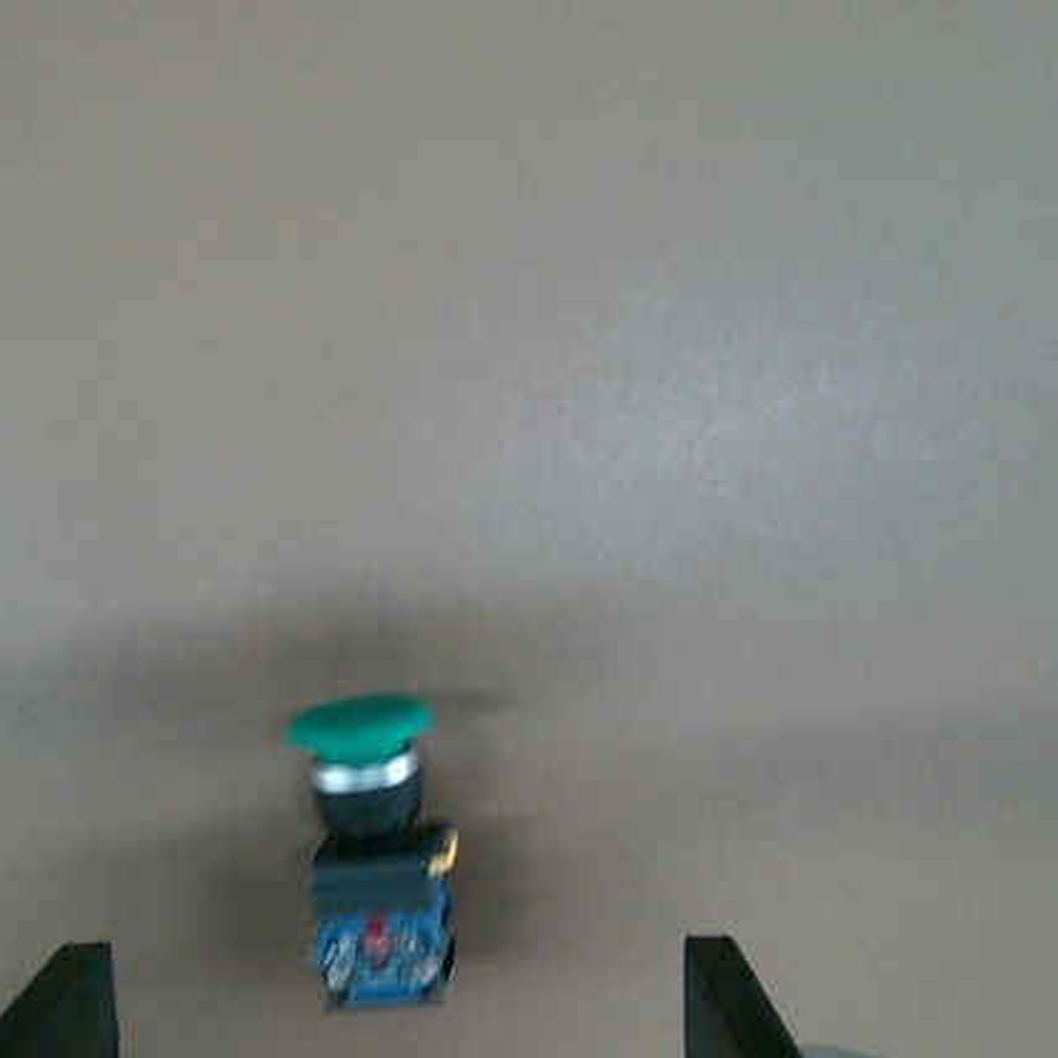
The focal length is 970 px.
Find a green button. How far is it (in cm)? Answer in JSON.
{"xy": [353, 731], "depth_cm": 25.7}
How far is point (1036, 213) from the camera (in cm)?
25.8
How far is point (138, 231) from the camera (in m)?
0.274
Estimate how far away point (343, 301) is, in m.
0.272
